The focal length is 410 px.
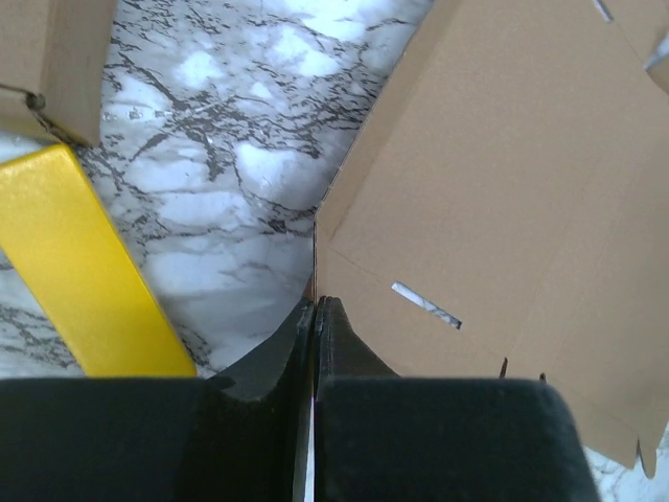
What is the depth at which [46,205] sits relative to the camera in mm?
120

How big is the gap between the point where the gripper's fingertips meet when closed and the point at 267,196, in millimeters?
49

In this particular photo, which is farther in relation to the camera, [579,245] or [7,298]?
[579,245]

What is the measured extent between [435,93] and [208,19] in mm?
100

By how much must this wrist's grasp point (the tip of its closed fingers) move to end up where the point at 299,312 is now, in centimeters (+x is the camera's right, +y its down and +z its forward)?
(-0.5, -0.2, -2.5)

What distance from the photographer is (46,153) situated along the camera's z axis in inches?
4.66

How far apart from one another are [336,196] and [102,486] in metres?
0.151

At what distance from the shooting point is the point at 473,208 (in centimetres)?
20.3

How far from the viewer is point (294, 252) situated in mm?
169

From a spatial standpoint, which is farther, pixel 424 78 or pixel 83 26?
pixel 424 78

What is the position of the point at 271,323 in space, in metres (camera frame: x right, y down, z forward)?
(-0.028, 0.028, 0.169)

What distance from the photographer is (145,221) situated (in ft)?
0.475

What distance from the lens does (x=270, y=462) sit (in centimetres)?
5.7

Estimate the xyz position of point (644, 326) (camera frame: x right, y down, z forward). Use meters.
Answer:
(0.209, 0.048, 0.277)

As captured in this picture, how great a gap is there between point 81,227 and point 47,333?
0.135 ft

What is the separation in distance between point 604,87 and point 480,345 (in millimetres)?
162

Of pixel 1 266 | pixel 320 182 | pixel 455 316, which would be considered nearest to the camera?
pixel 1 266

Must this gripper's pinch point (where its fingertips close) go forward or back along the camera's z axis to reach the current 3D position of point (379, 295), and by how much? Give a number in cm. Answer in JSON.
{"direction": "forward", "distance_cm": 3.8}

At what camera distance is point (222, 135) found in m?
0.152

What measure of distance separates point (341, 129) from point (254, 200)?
0.156ft

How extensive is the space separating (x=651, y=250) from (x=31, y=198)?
332 millimetres

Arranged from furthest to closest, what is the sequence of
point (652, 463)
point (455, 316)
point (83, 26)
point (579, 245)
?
point (652, 463), point (579, 245), point (455, 316), point (83, 26)

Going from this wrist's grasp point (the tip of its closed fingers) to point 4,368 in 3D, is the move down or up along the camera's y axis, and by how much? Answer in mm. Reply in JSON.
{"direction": "down", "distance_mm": 18}

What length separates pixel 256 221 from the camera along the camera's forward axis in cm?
16.1

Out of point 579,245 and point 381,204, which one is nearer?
point 381,204

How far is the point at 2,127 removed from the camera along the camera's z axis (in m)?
0.103

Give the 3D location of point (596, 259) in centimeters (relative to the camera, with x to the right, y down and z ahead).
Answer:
(15.7, 0.2, 24.7)
